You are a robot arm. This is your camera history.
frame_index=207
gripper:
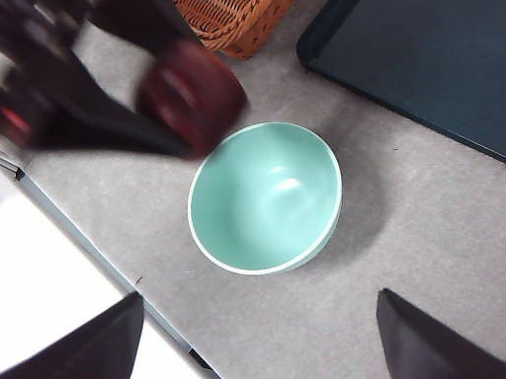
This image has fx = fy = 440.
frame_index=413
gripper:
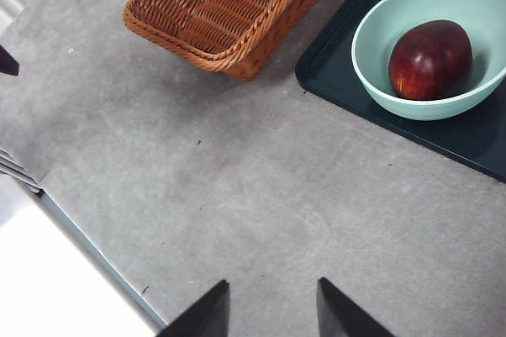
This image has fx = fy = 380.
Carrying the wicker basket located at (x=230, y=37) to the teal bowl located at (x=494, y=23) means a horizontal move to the right in the frame.
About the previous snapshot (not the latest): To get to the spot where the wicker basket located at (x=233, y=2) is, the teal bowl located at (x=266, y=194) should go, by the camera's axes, 3.3 cm to the left, 20.4 cm up and 9.8 cm forward.
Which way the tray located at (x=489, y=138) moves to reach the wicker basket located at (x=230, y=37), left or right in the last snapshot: left.
